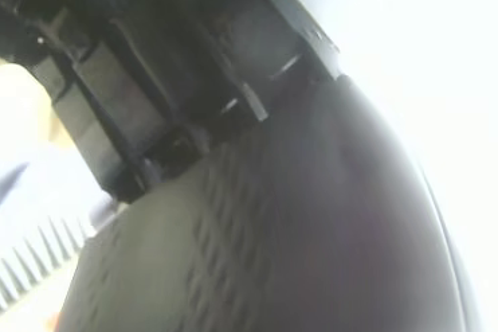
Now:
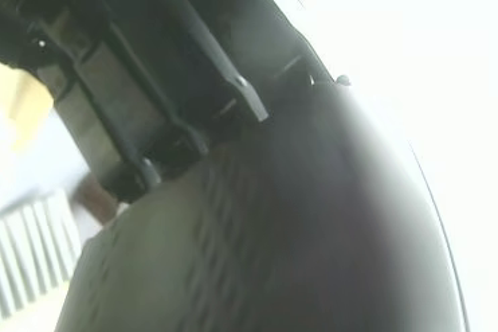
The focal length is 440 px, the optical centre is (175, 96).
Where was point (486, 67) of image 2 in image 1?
out of view
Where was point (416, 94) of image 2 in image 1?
[447, 165]
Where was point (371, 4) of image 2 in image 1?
[420, 80]
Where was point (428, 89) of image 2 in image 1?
[459, 162]
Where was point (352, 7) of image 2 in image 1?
[402, 79]
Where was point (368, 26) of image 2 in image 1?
[414, 98]
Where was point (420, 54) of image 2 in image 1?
[457, 131]
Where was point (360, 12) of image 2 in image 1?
[408, 85]
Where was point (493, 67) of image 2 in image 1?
out of view
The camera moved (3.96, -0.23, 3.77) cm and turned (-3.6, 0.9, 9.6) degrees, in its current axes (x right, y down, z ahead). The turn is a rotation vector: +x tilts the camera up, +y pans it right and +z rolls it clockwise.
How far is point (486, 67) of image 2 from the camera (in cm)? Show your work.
Same point in image 1: out of view, so can't triangulate
Depth by eye: about 24.3 cm
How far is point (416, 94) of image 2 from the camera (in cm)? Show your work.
Same point in image 1: (447, 165)
Lens distortion: small
With the camera's turn undone = (447, 165) rotated by (3.6, -0.9, -9.6) degrees = (442, 92)
Parallax in x = 442 - 416 = 26 px
Pixels from centre = 442 - 175 = 267 px
Depth = (focal length * move right - pixels from centre * move ahead) / parallax = (440 * 3.96 - 267 * 3.77) / 26 = (1742.4 - 1006.59) / 26 = 735.81 / 26 = 28.3 cm
